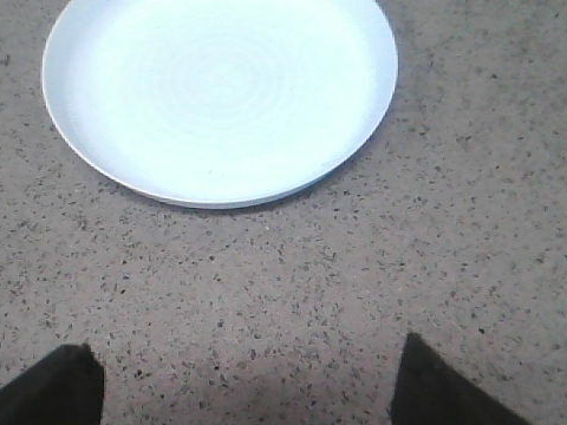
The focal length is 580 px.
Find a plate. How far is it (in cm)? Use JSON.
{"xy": [202, 103], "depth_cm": 31.5}
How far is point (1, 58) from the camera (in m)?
0.333
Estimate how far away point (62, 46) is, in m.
0.312
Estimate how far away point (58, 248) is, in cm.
27.7
